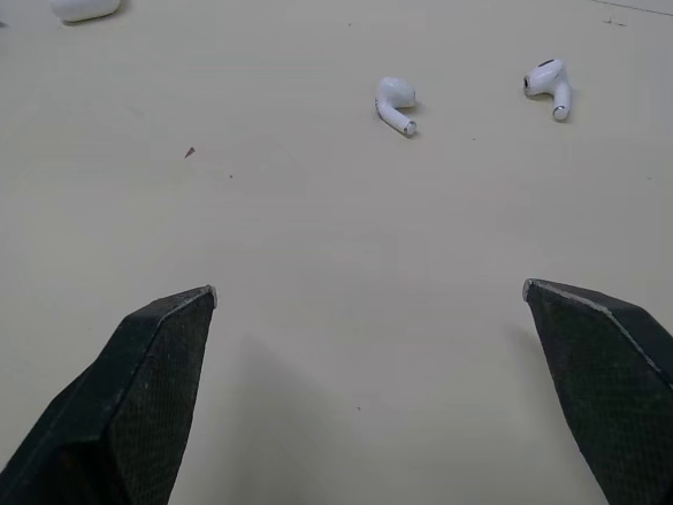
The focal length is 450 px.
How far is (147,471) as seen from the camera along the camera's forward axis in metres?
0.064

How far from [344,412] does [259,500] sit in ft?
0.088

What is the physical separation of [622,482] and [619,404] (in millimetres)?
12

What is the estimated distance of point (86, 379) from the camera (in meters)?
0.062

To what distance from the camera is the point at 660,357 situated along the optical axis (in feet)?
0.209

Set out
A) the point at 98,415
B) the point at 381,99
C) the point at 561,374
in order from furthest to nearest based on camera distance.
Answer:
the point at 381,99 → the point at 561,374 → the point at 98,415

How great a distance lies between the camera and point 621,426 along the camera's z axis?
0.068m

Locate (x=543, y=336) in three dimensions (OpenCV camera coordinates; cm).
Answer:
(4.3, 1.7, 9.2)

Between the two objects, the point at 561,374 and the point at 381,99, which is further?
the point at 381,99

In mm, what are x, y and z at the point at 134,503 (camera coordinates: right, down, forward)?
(-27, 34, 60)

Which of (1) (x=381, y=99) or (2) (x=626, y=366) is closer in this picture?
(2) (x=626, y=366)

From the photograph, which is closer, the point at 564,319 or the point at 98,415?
the point at 98,415

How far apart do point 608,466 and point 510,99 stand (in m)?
0.158

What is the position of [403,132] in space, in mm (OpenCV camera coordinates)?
(26, -47, 177)

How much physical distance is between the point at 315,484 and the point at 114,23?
260mm

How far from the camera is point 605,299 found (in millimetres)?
80

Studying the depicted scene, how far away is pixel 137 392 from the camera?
63 millimetres

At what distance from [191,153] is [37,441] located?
0.455 feet

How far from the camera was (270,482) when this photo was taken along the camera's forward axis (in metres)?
0.094

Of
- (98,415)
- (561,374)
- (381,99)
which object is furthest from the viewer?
(381,99)

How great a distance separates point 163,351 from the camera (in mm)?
72

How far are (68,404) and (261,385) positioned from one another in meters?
0.056

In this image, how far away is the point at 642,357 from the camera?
0.065 m
